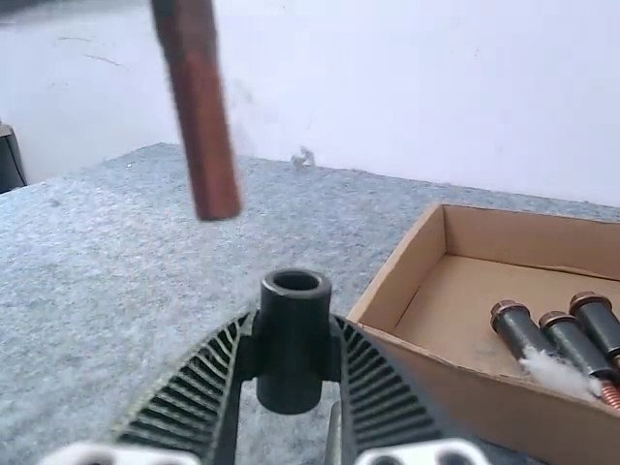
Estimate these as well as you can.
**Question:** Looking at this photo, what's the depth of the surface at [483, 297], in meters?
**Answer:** Roughly 0.273m from the viewpoint.

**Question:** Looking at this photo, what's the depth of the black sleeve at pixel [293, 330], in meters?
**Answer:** Roughly 0.111m from the viewpoint.

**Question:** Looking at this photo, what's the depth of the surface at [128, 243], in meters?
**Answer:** Roughly 0.387m from the viewpoint.

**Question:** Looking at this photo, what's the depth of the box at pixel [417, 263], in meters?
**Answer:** Roughly 0.275m from the viewpoint.

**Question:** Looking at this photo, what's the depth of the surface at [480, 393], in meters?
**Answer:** Roughly 0.172m from the viewpoint.

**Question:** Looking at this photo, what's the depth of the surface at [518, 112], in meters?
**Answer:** Roughly 0.392m from the viewpoint.

